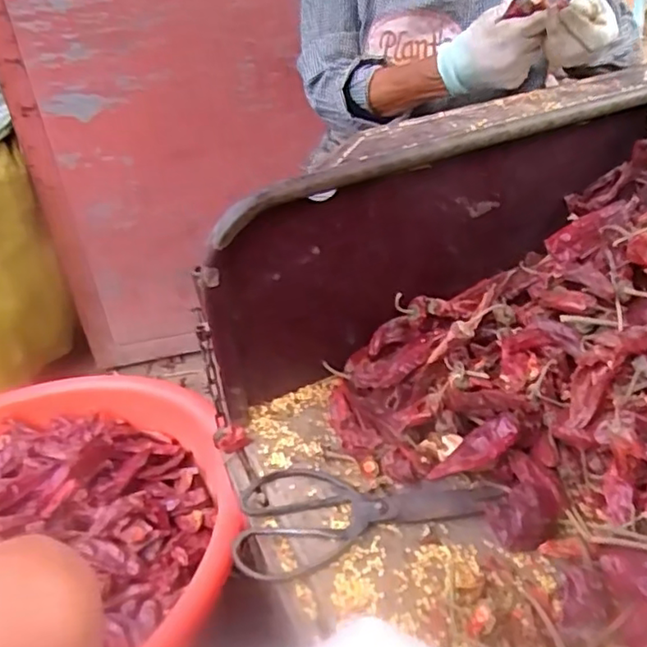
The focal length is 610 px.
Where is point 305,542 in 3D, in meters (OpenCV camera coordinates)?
(-0.012, 0.163, 0.479)

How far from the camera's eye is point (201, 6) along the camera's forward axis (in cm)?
103.5

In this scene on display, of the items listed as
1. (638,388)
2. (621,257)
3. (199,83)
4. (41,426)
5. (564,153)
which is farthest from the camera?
(199,83)

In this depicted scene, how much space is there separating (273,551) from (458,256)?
1.078 feet

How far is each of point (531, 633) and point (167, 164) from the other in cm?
100.8

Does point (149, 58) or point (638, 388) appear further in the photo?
point (149, 58)

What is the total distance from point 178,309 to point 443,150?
88.5cm

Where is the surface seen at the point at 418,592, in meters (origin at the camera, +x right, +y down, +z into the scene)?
(0.066, 0.183, 0.434)

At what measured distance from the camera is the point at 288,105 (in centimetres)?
112.9

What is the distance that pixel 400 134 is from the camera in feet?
1.85

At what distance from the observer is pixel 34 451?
0.88m

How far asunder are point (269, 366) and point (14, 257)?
2.362ft

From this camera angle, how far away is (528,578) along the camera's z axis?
430 mm

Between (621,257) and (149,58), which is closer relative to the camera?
(621,257)

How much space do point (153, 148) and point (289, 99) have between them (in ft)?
0.89

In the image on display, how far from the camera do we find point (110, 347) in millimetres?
1319

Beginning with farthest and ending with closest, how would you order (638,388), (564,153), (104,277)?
(104,277)
(564,153)
(638,388)

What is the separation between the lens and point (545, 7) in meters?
0.59

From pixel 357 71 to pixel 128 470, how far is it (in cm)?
62.4

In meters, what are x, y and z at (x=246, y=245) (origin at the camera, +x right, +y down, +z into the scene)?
(-0.064, -0.066, 0.512)

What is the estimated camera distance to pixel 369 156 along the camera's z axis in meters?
0.53

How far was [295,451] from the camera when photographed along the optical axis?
0.56 metres
